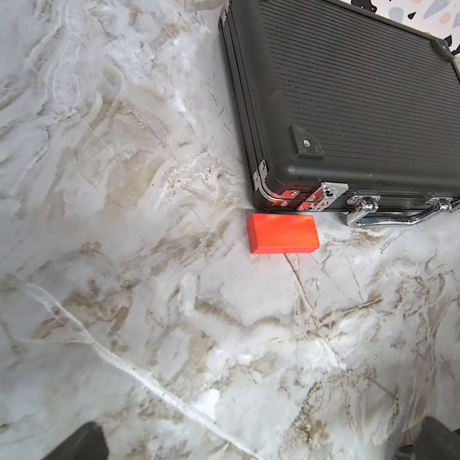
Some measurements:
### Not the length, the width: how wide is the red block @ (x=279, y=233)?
31 mm

